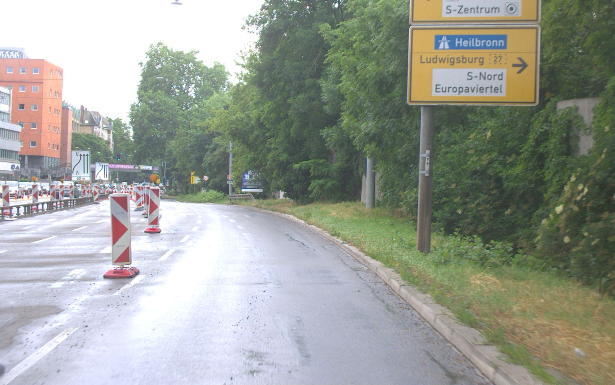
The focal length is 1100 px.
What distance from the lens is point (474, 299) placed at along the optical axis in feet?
40.2

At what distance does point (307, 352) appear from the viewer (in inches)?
379

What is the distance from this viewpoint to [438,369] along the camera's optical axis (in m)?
8.78

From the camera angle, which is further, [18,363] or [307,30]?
[307,30]

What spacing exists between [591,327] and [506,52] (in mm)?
9166

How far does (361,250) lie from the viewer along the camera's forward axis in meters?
22.3

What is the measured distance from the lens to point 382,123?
30270mm

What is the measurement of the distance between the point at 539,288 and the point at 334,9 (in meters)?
38.3

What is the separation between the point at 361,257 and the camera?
2128cm

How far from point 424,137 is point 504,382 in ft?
71.3

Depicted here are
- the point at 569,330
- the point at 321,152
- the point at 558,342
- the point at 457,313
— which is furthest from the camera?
the point at 321,152

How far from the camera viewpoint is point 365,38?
36803 millimetres

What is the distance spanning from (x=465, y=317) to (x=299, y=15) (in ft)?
138

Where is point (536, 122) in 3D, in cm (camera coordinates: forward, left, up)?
(2613, -550, 156)

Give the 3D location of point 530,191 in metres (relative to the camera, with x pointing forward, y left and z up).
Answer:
(24.36, -4.99, -0.06)

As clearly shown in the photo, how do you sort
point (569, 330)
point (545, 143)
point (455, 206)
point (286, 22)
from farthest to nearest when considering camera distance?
1. point (286, 22)
2. point (455, 206)
3. point (545, 143)
4. point (569, 330)

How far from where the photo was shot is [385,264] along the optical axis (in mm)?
18284

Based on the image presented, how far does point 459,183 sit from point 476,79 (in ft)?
24.3

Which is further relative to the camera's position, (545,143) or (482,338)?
(545,143)

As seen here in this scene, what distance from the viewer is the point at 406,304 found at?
13.2 metres

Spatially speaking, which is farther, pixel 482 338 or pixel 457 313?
pixel 457 313

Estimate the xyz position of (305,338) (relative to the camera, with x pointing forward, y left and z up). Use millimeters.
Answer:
(10397, 3, -1405)

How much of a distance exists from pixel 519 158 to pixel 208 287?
1255cm
